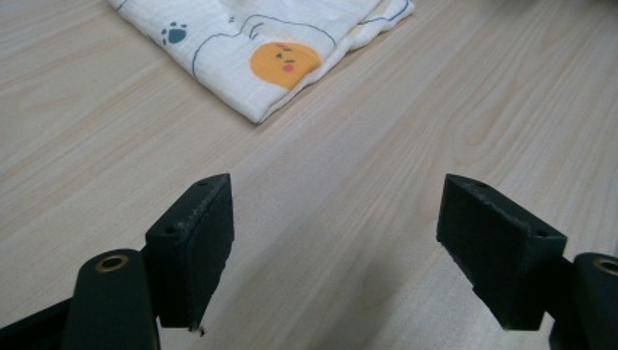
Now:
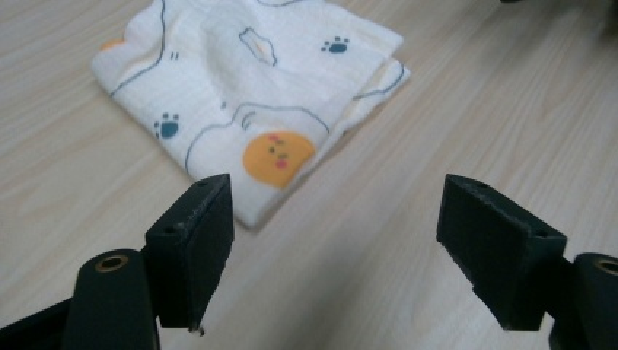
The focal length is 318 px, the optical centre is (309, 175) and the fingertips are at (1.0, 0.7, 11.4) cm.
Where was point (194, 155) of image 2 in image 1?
[201, 56]
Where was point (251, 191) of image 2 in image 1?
[258, 88]
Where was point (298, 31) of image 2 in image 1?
out of view
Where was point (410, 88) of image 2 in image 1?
[414, 21]
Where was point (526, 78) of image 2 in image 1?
[528, 16]
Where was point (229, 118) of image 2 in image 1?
[237, 30]
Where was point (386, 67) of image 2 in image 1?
[392, 0]
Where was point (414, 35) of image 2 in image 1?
out of view
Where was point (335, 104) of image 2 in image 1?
[343, 21]
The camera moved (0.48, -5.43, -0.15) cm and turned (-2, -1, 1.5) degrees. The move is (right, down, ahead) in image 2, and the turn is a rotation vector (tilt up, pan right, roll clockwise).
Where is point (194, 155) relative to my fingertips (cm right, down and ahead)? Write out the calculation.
In image 1: (201, 56)
Lens distortion: small
Without the rotation = (201, 56) rotated by (2, 1, -1.5) degrees = (202, 47)
Shift in y = 47 - 155 = -108 px
Pixels from centre = 47 - 175 = -128 px
Depth = (focal length · move down - pixels from centre · move ahead) / shift = (318 · (-5.43) - (-128) · (-0.15)) / (-108) = (-1726.74 - 19.2) / (-108) = -1745.94 / (-108) = 16.2 cm
Right of the camera = (x - centre x) · depth / focal length = (194 - 309) · 16.2 / 318 = -5.9 cm
Down from the camera = (y - centre y) · depth / focal length = (155 - 175) · 16.2 / 318 = -1.0 cm
Offset = (right, down, depth) - fingertips = (-5.9, -1.0, 16.2) - (1.0, 0.7, 11.4) = (-6.9, -1.7, 4.8) cm
Is that point where the fingertips would close? no
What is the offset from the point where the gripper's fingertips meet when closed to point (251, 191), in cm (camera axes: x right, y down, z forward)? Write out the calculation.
In image 1: (258, 88)
Lens distortion: small
Without the rotation = (258, 88) rotated by (2, 1, -1.5) degrees = (261, 78)
Shift in y = 78 - 191 = -113 px
Pixels from centre = 78 - 175 = -97 px
Depth = (focal length · move down - pixels from centre · move ahead) / shift = (318 · (-5.43) - (-97) · (-0.15)) / (-113) = (-1726.74 - 14.55) / (-113) = -1741.29 / (-113) = 15.4 cm
Right of the camera = (x - centre x) · depth / focal length = (251 - 309) · 15.4 / 318 = -2.8 cm
Down from the camera = (y - centre y) · depth / focal length = (191 - 175) · 15.4 / 318 = 0.8 cm
Offset = (right, down, depth) - fingertips = (-2.8, 0.8, 15.4) - (1.0, 0.7, 11.4) = (-3.8, 0.1, 4.0) cm
Is that point where the fingertips would close? no
